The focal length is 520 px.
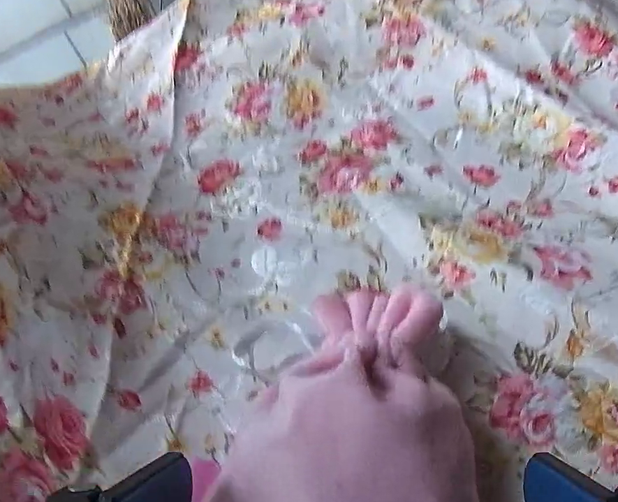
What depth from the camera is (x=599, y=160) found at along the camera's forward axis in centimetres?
20.7

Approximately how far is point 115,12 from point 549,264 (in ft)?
3.147

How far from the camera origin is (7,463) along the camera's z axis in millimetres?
164

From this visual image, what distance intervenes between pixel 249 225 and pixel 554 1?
0.215 meters

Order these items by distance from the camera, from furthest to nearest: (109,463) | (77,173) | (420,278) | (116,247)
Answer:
(77,173), (116,247), (420,278), (109,463)

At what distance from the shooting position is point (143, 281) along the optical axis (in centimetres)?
22.6

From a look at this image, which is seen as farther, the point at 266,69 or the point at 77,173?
the point at 266,69

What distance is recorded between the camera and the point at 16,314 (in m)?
0.189

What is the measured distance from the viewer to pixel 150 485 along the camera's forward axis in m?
0.096

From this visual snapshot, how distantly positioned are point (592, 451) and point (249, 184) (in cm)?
20.0

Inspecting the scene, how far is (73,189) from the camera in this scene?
0.252 m

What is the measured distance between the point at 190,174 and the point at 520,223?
0.571 ft

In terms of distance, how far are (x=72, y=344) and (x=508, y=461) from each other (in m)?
0.169

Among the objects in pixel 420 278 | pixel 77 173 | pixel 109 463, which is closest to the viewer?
pixel 109 463

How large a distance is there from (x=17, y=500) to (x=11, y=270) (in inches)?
3.69

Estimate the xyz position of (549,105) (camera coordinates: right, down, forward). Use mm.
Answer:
(115, -75, 231)

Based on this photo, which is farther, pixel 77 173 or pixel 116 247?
pixel 77 173

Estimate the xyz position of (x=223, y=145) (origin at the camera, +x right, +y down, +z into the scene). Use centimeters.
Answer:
(-4.8, -6.0, 28.9)

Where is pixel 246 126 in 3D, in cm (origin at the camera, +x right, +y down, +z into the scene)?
(-3.6, -7.2, 29.1)

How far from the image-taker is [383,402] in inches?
4.80

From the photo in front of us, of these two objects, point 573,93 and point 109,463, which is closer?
point 109,463

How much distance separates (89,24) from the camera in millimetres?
2132

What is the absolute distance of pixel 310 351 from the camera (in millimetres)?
197
